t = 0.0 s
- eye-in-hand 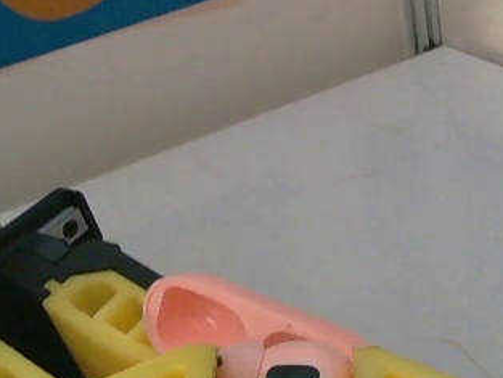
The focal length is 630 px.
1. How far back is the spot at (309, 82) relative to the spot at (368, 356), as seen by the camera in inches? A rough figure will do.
Roughly 29 inches.
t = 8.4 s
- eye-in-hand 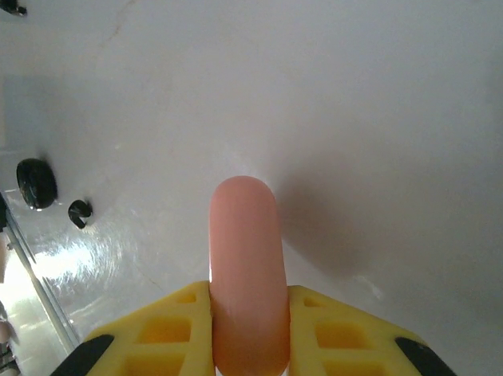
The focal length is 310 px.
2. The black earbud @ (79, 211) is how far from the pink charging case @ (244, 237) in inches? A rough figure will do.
Roughly 8 inches.
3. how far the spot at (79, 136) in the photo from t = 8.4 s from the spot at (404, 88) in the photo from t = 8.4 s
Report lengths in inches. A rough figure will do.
Roughly 9 inches.
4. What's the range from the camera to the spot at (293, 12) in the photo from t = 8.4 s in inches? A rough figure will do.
Roughly 4 inches.
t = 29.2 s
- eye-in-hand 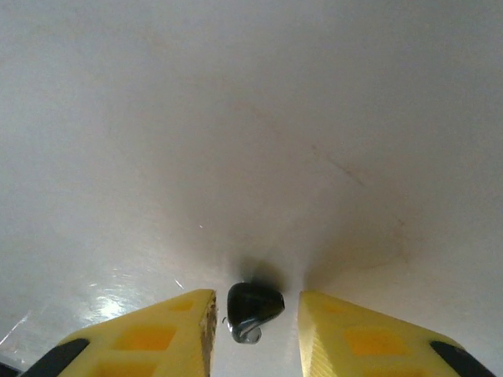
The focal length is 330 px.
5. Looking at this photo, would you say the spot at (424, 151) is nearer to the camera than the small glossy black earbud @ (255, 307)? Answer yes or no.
Yes.
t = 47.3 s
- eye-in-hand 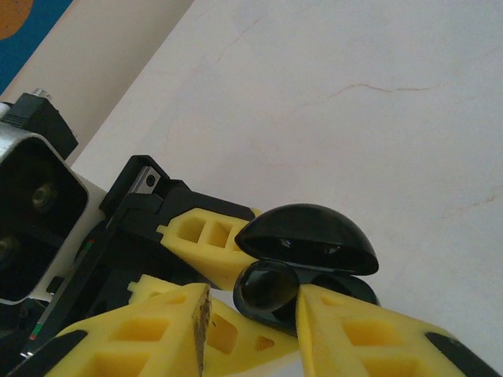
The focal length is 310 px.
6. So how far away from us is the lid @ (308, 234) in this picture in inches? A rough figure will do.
Roughly 4 inches.
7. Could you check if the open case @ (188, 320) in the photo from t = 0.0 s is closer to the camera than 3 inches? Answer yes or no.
No.
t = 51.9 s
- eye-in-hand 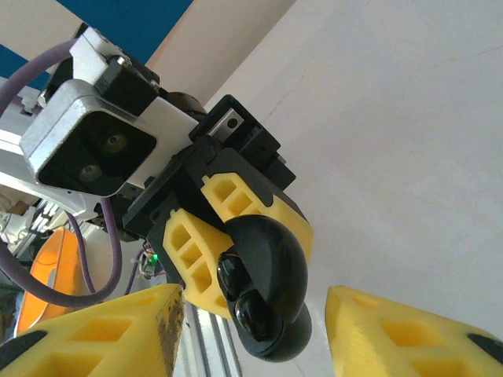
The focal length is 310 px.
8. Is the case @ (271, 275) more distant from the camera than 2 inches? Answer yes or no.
Yes.
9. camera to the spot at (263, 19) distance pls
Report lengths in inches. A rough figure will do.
Roughly 26 inches.
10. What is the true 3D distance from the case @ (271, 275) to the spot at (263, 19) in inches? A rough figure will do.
Roughly 27 inches.
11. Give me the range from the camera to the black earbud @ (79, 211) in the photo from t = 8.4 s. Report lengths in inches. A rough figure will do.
Roughly 9 inches.
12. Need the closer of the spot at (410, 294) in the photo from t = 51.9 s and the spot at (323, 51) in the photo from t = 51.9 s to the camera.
The spot at (410, 294) in the photo from t = 51.9 s.
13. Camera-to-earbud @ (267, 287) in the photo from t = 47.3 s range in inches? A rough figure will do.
Roughly 4 inches.
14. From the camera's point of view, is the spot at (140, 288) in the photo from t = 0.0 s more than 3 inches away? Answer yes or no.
Yes.
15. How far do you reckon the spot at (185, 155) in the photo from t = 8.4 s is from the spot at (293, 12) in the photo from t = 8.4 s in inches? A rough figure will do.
Roughly 3 inches.
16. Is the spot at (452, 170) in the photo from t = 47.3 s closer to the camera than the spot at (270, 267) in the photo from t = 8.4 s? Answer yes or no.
No.
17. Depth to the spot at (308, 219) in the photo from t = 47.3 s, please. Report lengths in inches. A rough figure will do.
Roughly 4 inches.
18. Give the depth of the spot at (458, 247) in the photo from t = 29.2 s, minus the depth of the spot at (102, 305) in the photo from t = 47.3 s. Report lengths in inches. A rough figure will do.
-2 inches.
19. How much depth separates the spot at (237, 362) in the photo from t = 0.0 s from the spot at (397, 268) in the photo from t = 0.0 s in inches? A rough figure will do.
Roughly 14 inches.
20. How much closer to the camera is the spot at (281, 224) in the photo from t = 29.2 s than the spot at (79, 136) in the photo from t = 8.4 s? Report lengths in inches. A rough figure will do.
6 inches.
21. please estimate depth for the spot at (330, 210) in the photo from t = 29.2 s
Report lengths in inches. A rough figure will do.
Roughly 3 inches.
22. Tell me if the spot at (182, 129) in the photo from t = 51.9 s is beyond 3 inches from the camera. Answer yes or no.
Yes.
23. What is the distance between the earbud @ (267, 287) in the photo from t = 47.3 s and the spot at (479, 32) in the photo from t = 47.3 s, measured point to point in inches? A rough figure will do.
Roughly 12 inches.
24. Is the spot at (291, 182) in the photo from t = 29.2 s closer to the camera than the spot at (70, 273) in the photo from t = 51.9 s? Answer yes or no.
Yes.
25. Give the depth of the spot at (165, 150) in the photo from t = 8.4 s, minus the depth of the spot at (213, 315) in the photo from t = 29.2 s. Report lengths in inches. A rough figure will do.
3 inches.
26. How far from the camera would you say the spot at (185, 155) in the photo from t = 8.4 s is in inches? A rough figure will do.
Roughly 6 inches.
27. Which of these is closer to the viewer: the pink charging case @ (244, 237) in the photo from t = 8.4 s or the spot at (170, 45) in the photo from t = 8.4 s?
The pink charging case @ (244, 237) in the photo from t = 8.4 s.
